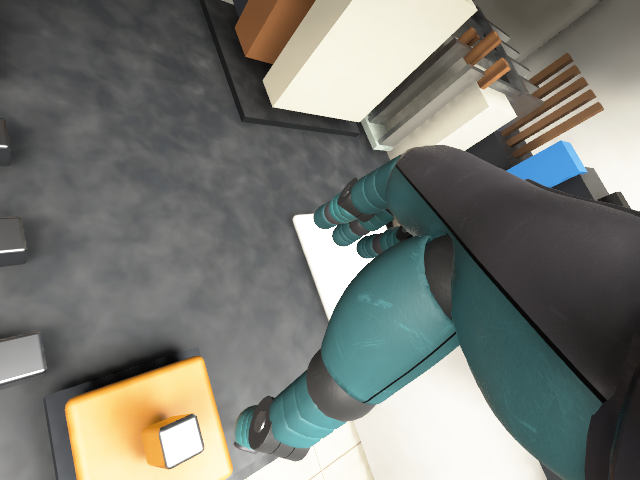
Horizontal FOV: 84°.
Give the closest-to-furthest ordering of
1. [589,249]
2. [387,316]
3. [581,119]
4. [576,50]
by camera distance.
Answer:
[589,249]
[387,316]
[581,119]
[576,50]

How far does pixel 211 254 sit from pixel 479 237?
0.48m

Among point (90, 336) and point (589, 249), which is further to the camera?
point (90, 336)

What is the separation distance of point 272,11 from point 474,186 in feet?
2.09

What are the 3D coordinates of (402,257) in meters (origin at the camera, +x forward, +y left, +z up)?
(0.084, -0.020, -0.004)

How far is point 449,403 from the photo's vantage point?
3.898 ft

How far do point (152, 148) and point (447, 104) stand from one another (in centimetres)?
62.3

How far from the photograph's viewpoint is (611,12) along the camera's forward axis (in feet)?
4.39

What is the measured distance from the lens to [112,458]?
292 millimetres

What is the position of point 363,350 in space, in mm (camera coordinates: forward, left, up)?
(87, -11, -27)

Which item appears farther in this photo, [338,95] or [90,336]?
[338,95]

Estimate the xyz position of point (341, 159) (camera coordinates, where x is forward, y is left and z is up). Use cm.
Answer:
(79.7, -4.8, 18.1)

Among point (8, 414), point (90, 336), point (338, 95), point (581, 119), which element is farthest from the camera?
point (581, 119)

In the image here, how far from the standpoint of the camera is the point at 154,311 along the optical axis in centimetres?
43.6

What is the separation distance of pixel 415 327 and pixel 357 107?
73.5 cm

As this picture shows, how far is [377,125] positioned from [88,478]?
2.807 ft

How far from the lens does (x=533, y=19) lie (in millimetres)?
1321

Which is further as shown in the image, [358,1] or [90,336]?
[358,1]

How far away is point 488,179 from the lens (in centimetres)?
8.6

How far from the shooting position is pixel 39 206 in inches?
16.05

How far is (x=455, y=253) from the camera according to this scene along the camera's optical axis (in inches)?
3.00

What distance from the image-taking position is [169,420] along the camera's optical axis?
288 mm

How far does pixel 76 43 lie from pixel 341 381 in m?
0.65
